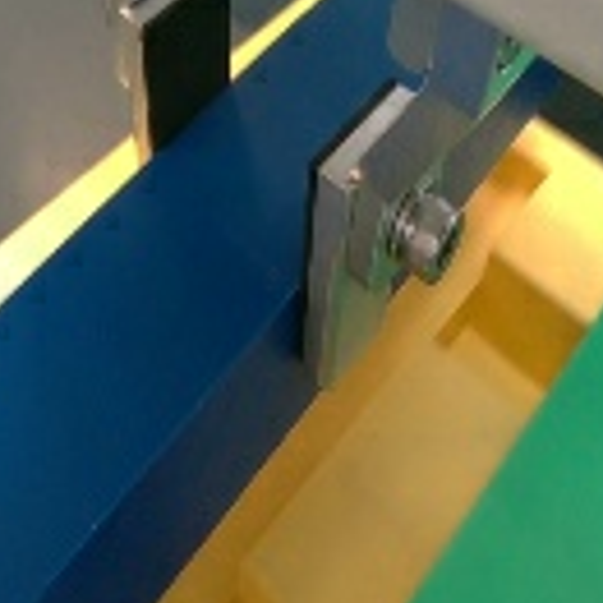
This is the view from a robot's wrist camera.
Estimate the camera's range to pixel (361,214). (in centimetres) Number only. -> 11.1
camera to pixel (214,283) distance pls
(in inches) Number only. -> 4.9
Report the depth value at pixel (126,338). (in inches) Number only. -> 4.6
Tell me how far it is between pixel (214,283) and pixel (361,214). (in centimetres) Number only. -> 2.8
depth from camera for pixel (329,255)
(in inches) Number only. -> 4.5
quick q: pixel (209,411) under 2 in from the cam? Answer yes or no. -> No.
